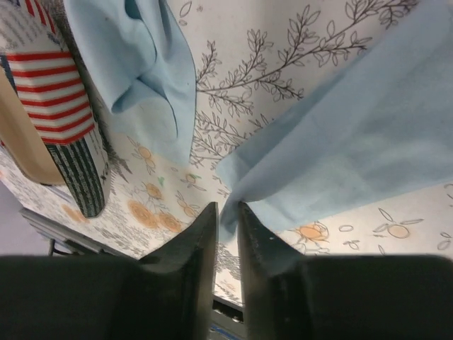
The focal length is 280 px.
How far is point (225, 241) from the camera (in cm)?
23.1
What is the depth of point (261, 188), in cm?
15.2
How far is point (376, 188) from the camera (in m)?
0.125
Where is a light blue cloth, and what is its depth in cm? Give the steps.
Location: (134, 49)
Edges: (99, 92), (190, 55)
Size in the image = sqrt((190 - 99)^2 + (92 - 55)^2) = 98 px
Physical size ≈ 5.0 cm
Depth = focal length * physical size / size in the image = 280 * 5.0 / 98 = 14.3 cm
